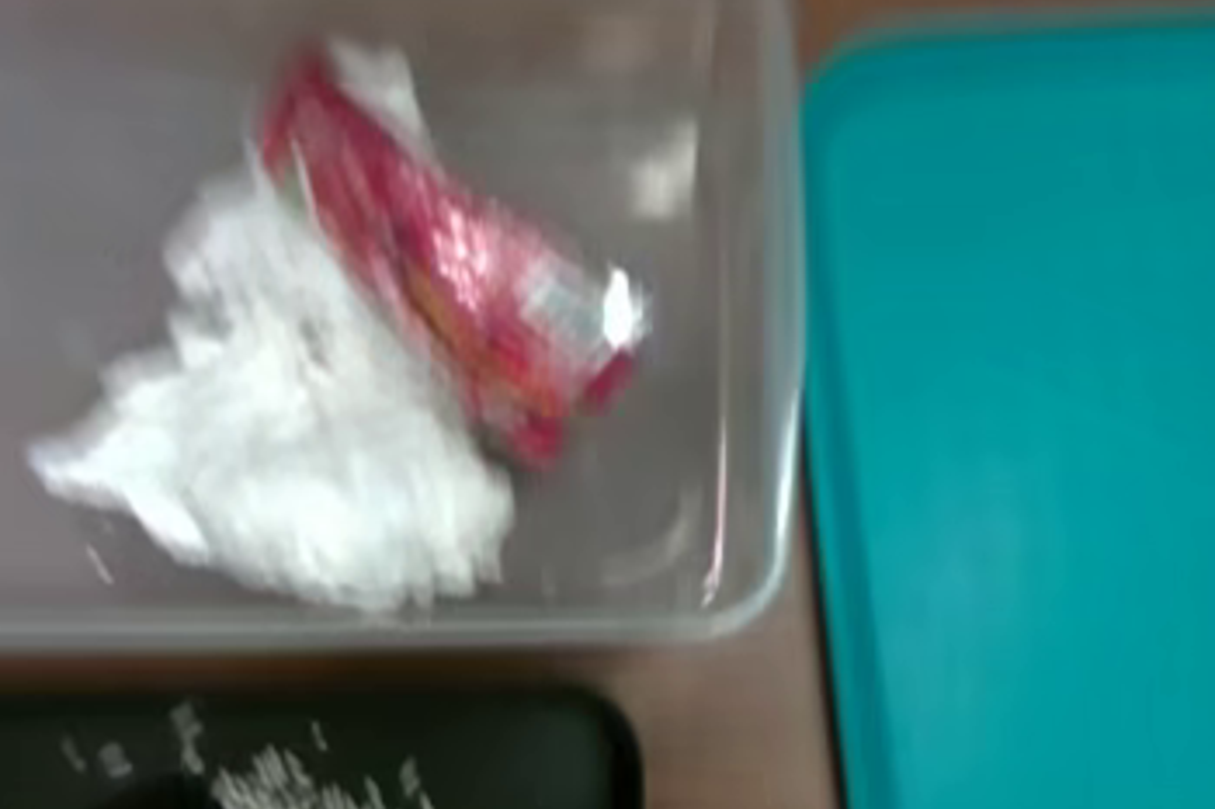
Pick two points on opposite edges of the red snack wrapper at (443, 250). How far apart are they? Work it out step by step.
Real size ≈ 13.1 cm
Edge pixels: (275, 96), (603, 397)
Apparent size = √((603 − 275)² + (397 − 96)²) = 445 px
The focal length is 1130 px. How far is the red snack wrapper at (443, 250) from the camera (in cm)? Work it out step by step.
Distance from the camera = focal length × real size ÷ apparent size = 1130 × 13.1 ÷ 445 = 33.3 cm
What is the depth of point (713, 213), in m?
0.386
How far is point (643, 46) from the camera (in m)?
0.379
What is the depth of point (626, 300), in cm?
36.1
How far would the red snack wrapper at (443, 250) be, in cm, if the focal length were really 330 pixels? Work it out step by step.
Distance from the camera = focal length × real size ÷ apparent size = 330 × 13.1 ÷ 445 = 9.7 cm
